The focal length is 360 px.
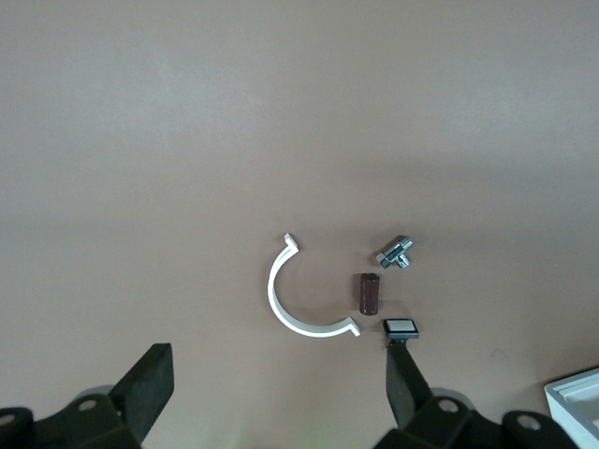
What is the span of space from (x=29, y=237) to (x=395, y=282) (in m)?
0.580

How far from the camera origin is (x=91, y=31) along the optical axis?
1.593 ft

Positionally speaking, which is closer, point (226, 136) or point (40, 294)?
point (226, 136)

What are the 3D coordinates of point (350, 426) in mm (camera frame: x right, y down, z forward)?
(87, 359, 654)

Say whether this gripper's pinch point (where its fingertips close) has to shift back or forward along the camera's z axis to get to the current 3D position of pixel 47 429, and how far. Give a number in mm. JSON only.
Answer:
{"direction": "back", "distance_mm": 63}

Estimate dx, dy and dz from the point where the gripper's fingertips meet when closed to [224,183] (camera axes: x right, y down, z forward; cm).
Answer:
(-10.6, -12.9, 37.6)

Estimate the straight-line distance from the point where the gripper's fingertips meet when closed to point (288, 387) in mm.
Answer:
516

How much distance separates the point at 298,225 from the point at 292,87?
7.89 inches

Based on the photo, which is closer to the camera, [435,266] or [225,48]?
[225,48]

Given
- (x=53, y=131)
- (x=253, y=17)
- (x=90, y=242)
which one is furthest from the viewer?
(x=90, y=242)

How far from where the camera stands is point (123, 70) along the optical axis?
0.499 m

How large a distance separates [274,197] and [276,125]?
10.5cm

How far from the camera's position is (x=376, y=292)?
0.564 m

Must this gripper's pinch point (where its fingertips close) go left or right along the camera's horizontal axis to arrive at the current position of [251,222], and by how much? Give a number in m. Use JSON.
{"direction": "left", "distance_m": 0.068}

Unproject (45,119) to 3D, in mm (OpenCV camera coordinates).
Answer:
(-368, -156, 514)

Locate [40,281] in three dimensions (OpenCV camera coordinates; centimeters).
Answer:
(-42.1, 8.5, 57.8)

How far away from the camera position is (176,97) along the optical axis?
509 mm

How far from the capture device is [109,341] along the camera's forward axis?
60.7cm

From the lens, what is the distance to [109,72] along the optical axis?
499mm

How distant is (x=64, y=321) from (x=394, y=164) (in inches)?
23.25

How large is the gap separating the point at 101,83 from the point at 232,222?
265mm

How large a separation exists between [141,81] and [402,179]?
0.398 metres

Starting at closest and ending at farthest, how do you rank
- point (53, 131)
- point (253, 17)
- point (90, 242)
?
point (253, 17), point (53, 131), point (90, 242)

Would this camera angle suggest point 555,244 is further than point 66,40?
Yes

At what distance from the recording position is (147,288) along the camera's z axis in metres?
0.583

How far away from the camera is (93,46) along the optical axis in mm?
490

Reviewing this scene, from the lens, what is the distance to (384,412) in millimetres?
647
